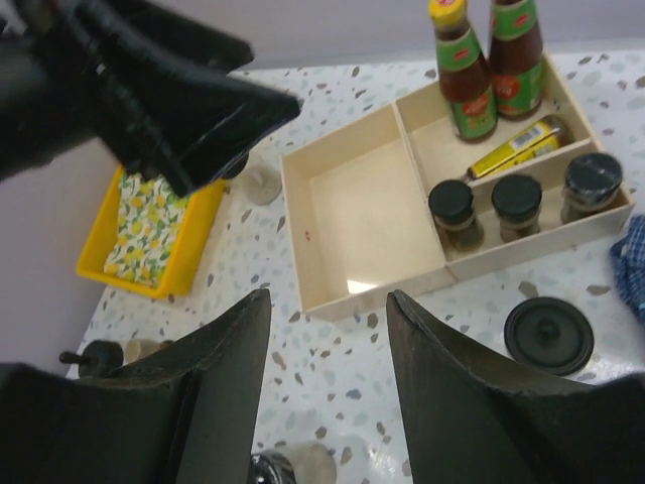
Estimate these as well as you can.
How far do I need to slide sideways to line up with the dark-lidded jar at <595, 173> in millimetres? Right by 218 mm.
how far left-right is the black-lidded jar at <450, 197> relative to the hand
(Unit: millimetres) Right by 114 mm.
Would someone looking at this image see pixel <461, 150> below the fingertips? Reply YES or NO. NO.
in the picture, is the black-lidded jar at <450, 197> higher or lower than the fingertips Higher.
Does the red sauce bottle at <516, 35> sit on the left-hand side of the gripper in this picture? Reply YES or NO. NO.
